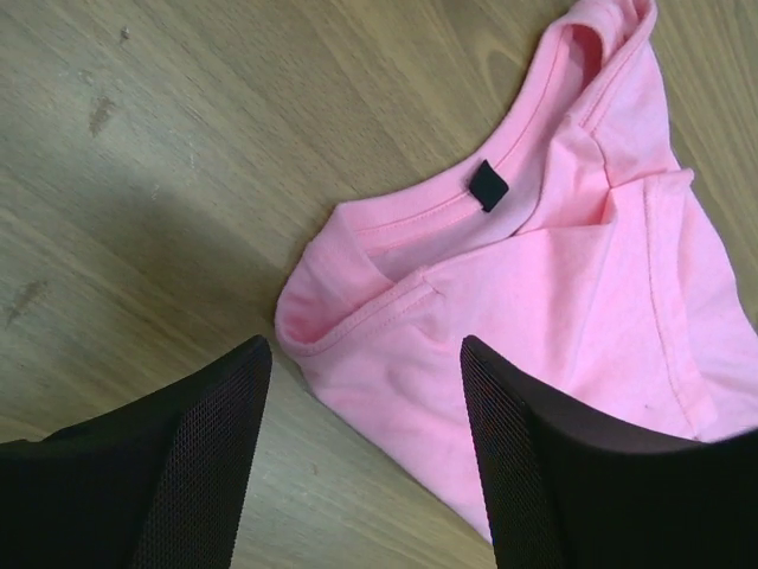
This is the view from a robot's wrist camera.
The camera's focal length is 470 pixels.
**How far does the TCP still need to travel forward to reach the level of the t-shirt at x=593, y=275?**
67 millimetres

**how far is the t-shirt off the gripper centerline, left or right?**
right: 110 millimetres

